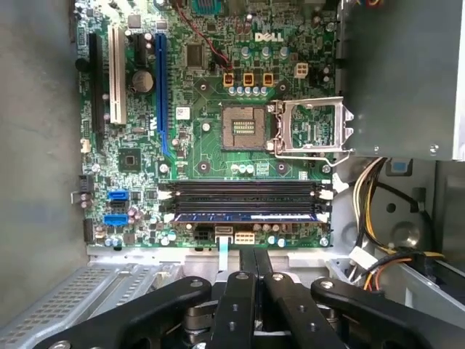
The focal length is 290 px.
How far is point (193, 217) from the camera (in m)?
0.26
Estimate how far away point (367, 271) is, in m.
0.26
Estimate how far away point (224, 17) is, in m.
0.27
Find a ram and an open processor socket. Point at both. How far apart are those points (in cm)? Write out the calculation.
Ram: at (247, 216), depth ≈ 26.6 cm
Open processor socket: at (247, 127), depth ≈ 27.4 cm
Offset in the image plane ≈ 8.3 cm
Depth offset = 27.4 − 26.6 = 0.8 cm
Distance = √(offset in the image plane² + depth offset²) = √(8.3² + 0.8²) = 8.3 cm
